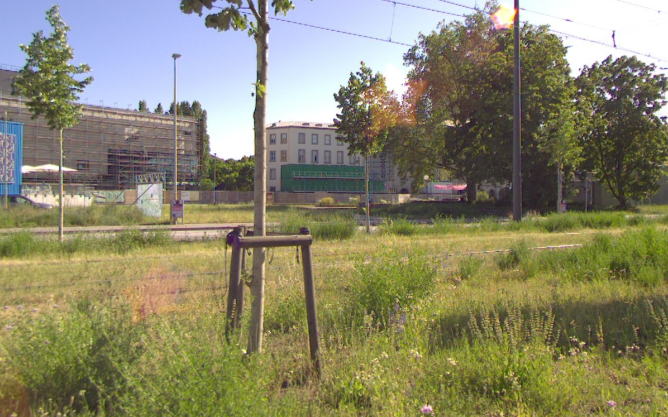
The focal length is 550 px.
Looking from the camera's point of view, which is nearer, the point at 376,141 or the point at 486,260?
the point at 486,260

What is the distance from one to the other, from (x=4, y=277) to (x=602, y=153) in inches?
2585

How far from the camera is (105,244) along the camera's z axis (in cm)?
1285

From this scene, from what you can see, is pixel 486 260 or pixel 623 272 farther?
pixel 486 260

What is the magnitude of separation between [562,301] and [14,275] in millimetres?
7990

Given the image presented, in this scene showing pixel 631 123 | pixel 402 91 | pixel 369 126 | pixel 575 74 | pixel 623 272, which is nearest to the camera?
pixel 623 272

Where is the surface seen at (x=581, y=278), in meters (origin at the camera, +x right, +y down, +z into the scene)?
(3.93, 1.05, 9.07)

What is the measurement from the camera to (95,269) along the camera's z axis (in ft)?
30.1

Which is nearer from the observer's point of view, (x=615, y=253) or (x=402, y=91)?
(x=615, y=253)

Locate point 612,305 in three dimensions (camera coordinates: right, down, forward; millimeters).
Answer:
(3420, 1139, 7056)

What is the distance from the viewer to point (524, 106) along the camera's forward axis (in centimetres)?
4378

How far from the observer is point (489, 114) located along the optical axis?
4381 cm

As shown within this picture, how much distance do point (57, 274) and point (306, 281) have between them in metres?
4.10

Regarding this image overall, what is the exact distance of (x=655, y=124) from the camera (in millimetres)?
55589

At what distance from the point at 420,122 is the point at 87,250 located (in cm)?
5353

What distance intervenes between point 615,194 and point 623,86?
1091 centimetres

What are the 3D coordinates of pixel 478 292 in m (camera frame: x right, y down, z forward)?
(1.94, 1.09, 7.63)

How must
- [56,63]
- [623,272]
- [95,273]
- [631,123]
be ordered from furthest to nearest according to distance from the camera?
1. [631,123]
2. [56,63]
3. [623,272]
4. [95,273]

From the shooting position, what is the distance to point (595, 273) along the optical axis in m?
7.96

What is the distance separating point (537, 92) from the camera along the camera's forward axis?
136 ft

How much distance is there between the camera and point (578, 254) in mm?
10126

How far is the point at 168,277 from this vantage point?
27.3ft

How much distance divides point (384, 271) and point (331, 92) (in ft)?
50.3
